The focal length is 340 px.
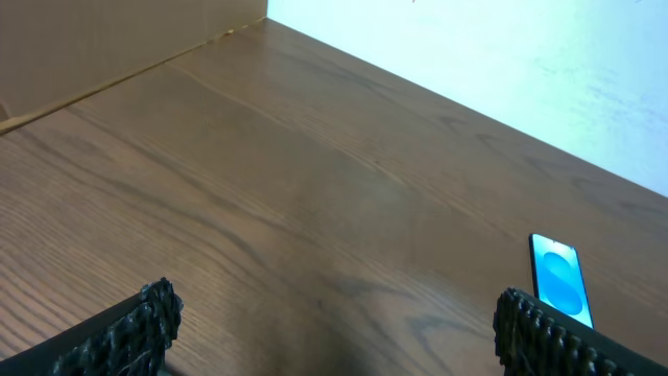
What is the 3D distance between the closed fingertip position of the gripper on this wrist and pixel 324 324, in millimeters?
305

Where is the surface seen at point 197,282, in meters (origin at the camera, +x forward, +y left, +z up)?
(0.375, 0.154, -0.104)

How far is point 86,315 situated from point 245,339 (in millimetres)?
157

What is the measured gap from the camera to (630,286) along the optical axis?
520 mm

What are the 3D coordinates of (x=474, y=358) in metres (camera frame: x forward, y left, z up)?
(0.388, -0.159, -0.196)

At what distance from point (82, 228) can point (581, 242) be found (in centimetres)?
72.7

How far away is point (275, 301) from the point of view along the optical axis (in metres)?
0.381

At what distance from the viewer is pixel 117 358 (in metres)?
0.077

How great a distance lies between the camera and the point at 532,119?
2.428 feet

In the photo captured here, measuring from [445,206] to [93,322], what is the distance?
52.6cm

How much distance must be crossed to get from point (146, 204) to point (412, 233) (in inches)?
14.15

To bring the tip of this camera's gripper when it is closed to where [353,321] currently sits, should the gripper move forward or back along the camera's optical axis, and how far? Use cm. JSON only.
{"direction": "forward", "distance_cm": 29.1}

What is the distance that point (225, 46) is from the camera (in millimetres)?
722

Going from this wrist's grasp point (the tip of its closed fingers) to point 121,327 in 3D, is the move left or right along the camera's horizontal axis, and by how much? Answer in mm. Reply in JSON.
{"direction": "left", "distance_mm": 47}

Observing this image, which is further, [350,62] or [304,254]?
[350,62]

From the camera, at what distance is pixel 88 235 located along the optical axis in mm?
382

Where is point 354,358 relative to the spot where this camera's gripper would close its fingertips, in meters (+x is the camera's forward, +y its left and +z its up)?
(0.263, -0.020, -0.147)

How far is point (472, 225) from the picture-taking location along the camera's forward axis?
0.531m

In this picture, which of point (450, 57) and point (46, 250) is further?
point (450, 57)

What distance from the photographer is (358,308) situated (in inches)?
15.64

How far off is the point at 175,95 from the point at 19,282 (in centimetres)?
35.4

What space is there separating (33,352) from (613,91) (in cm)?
86.2

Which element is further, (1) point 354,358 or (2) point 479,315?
(2) point 479,315

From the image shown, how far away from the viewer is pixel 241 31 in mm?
784

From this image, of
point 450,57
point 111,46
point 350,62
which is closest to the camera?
point 111,46

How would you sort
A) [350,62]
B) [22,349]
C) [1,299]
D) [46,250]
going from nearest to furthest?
[22,349] → [1,299] → [46,250] → [350,62]

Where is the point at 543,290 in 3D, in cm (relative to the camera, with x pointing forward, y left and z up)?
(46.7, -28.8, -14.2)
